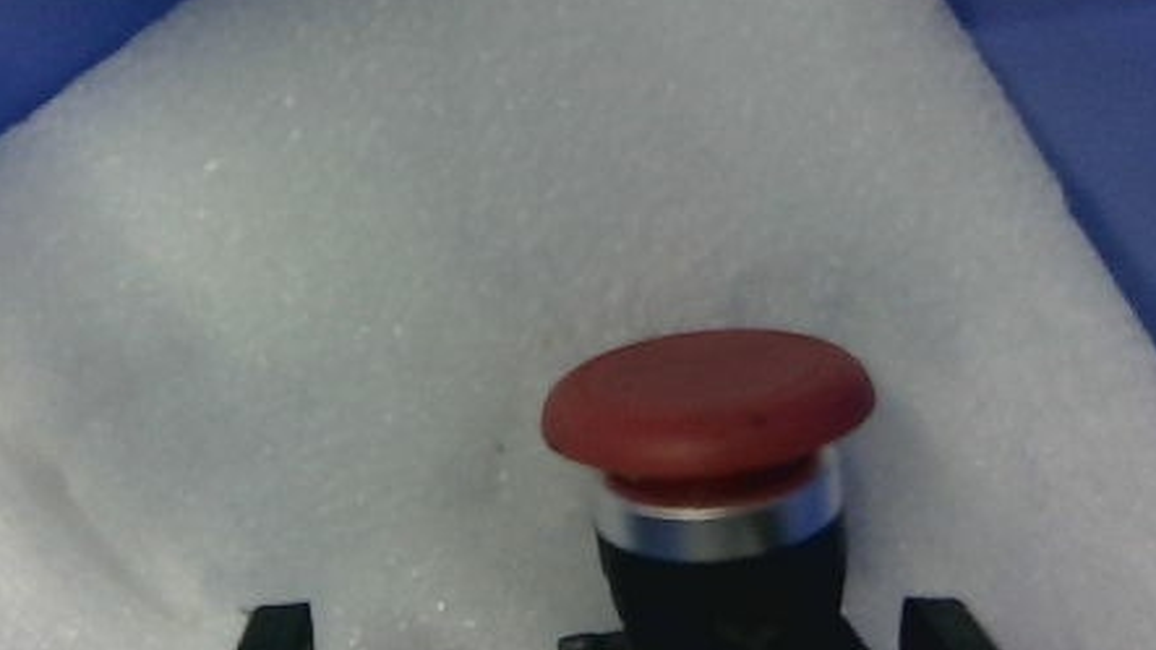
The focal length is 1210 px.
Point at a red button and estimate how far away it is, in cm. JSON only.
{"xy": [695, 408], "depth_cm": 13.1}
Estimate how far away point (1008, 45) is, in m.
0.152
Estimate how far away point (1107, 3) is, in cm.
12.8
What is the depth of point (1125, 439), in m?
0.165
